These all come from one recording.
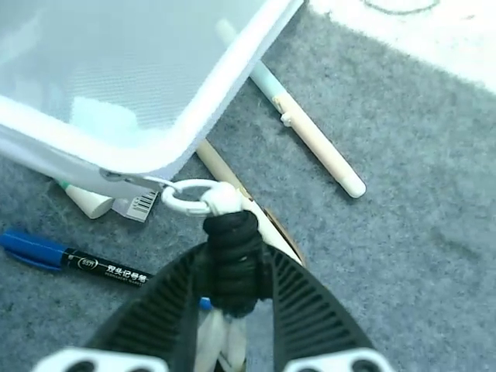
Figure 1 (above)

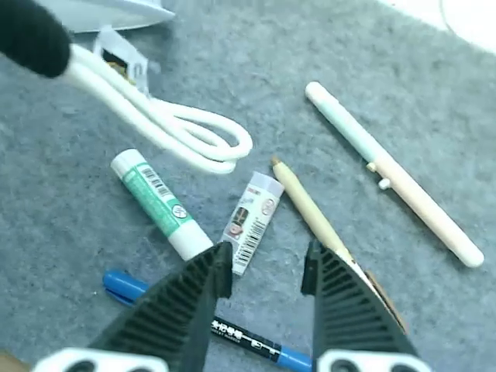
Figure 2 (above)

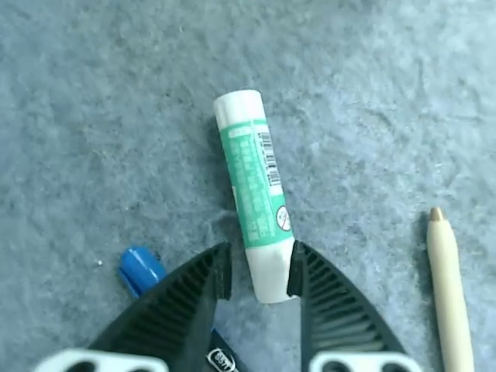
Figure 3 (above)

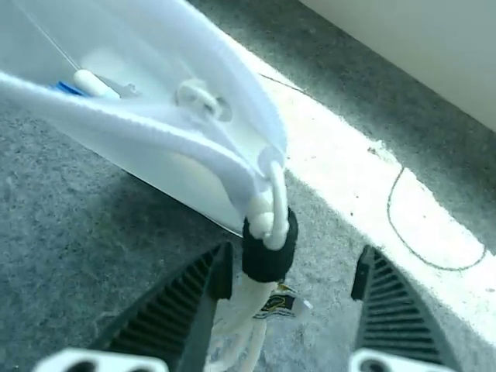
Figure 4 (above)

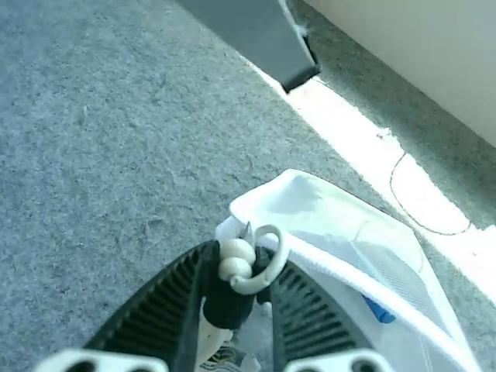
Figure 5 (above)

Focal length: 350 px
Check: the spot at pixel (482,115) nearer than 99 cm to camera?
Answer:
yes
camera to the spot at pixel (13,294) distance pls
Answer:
22 cm
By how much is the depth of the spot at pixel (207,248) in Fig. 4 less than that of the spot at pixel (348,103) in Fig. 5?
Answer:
16 cm
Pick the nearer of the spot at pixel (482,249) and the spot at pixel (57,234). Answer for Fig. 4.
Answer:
the spot at pixel (57,234)
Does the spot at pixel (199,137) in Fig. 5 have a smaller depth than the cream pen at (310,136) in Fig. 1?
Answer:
no
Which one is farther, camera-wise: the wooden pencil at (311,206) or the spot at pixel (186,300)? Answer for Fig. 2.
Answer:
the wooden pencil at (311,206)
